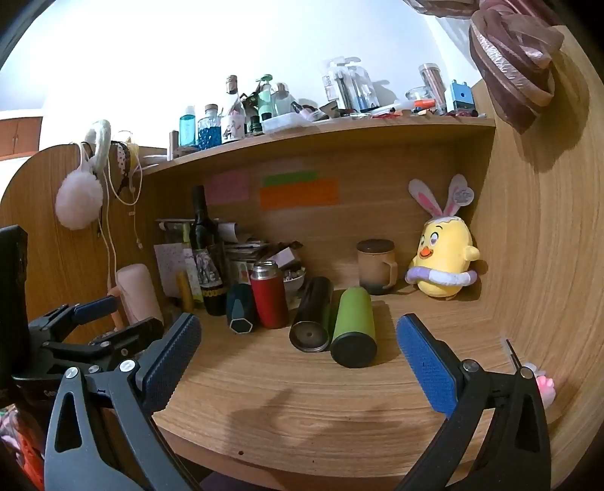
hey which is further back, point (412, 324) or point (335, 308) Point (335, 308)
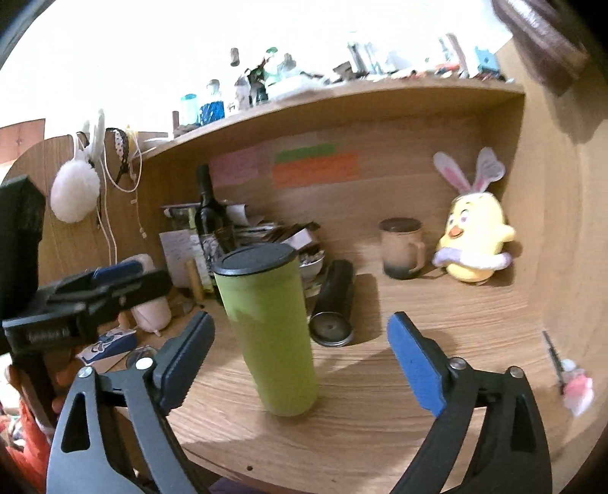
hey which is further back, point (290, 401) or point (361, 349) Point (361, 349)
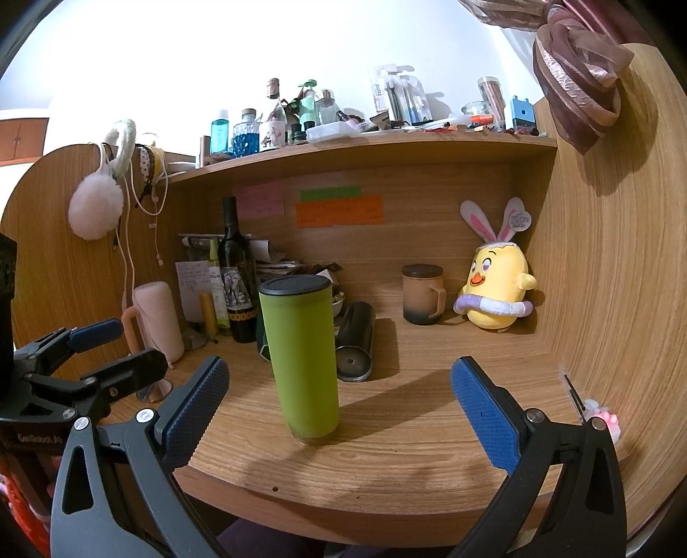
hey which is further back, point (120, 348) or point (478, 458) Point (120, 348)
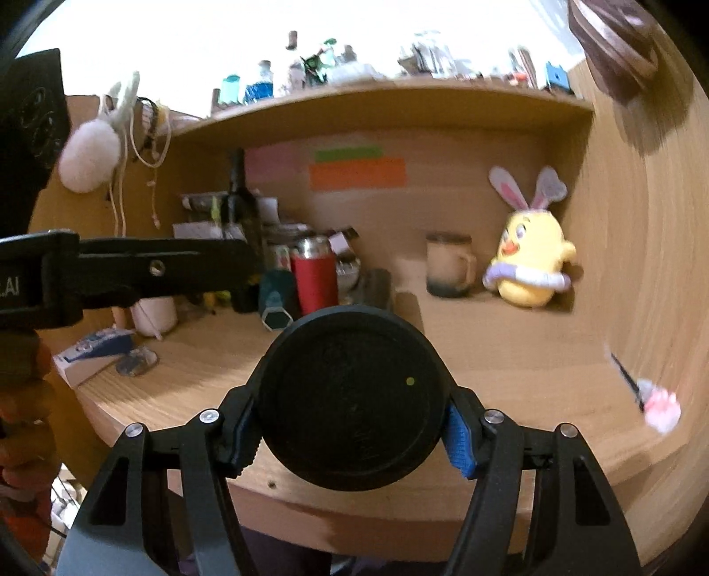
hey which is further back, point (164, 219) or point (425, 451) Point (164, 219)
